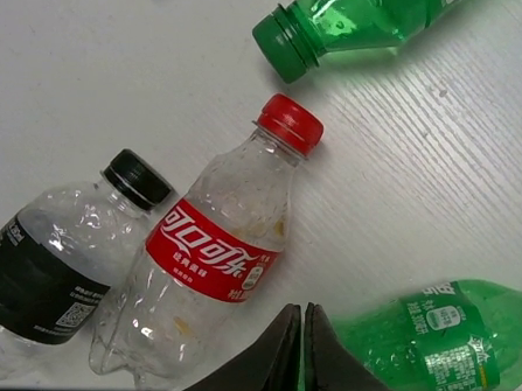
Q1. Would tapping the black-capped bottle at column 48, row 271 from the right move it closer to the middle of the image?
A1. no

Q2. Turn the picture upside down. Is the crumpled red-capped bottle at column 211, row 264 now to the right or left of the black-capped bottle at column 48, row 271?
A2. left

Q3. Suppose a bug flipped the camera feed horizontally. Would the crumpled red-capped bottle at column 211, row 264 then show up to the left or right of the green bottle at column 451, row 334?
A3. right

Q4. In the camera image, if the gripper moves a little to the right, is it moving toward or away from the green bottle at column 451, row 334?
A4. toward

